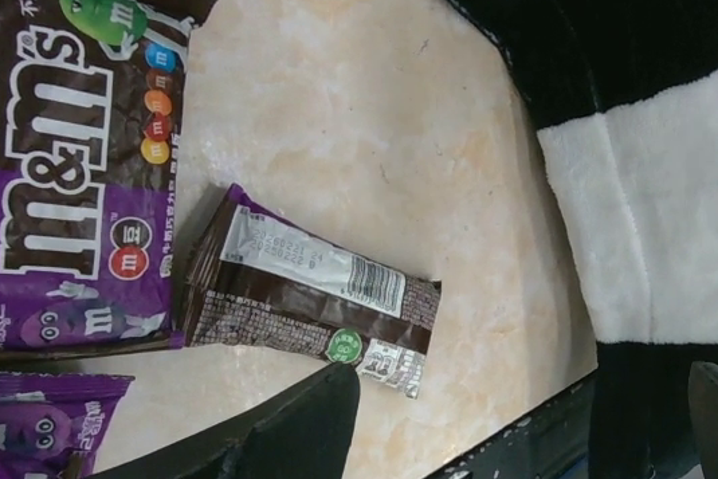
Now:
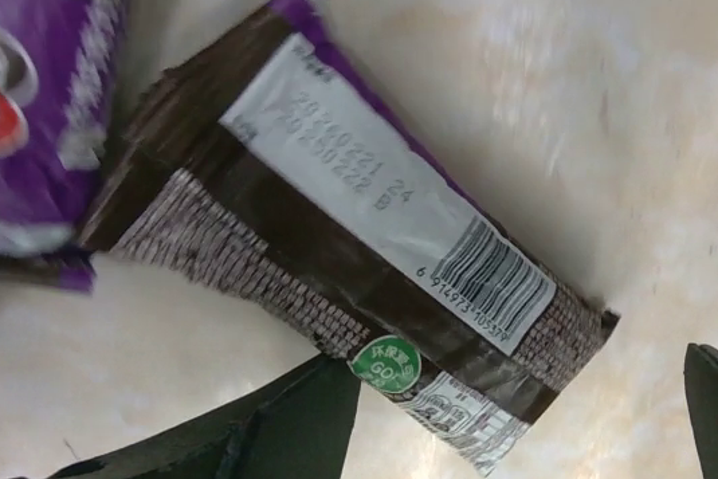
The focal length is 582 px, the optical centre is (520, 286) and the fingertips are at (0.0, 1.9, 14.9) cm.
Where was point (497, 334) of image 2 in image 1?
[389, 309]
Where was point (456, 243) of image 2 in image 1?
[351, 271]
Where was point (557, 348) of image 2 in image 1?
[420, 305]
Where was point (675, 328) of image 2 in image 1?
[468, 278]
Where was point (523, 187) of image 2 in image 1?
[361, 228]
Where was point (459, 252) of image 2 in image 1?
[354, 275]
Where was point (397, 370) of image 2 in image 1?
[350, 346]
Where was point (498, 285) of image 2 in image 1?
[378, 284]
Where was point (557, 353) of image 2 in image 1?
[421, 308]
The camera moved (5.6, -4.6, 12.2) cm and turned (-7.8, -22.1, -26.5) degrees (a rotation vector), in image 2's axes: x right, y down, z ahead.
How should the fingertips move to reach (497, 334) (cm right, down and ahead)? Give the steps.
Match in image 1: (389, 309)
Lens distortion: small
With the camera's turn undone = (389, 309) rotated by (7.8, 22.1, 26.5) degrees = (631, 222)
Parallax in x = 631 - 497 = 134 px
Pixels from centre = 631 - 520 = 111 px
Depth = (focal length × move right - pixels from centre × move ahead) / parallax = (582 × 5.6 - 111 × 12.2) / 134 = (3259.2 - 1354.2) / 134 = 1905 / 134 = 14.2 cm
Right of the camera = (x - centre x) × depth / focal length = (497 - 520) × 14.2 / 582 = -0.6 cm
Down from the camera = (y - centre y) × depth / focal length = (334 - 286) × 14.2 / 582 = 1.2 cm
From the fingertips = (right, down, depth) - fingertips = (-0.6, 1.2, 14.2) - (0.0, 1.9, 14.9) = (-0.6, -0.7, -0.7) cm
Would closing now pinch that exact spot? yes
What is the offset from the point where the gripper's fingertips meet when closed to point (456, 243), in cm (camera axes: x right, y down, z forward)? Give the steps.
Match in image 1: (351, 271)
Lens distortion: small
With the camera's turn undone = (351, 271) rotated by (7.8, 22.1, 26.5) degrees = (614, 172)
Parallax in x = 614 - 456 = 158 px
Pixels from centre = 614 - 520 = 94 px
Depth = (focal length × move right - pixels from centre × move ahead) / parallax = (582 × 5.6 - 94 × 12.2) / 158 = (3259.2 - 1146.8) / 158 = 2112.4 / 158 = 13.4 cm
Right of the camera = (x - centre x) × depth / focal length = (456 - 520) × 13.4 / 582 = -1.5 cm
Down from the camera = (y - centre y) × depth / focal length = (243 - 286) × 13.4 / 582 = -1.0 cm
From the fingertips = (right, down, depth) - fingertips = (-1.5, -1.0, 13.4) - (0.0, 1.9, 14.9) = (-1.5, -2.9, -1.5) cm
Would closing now pinch that exact spot? no
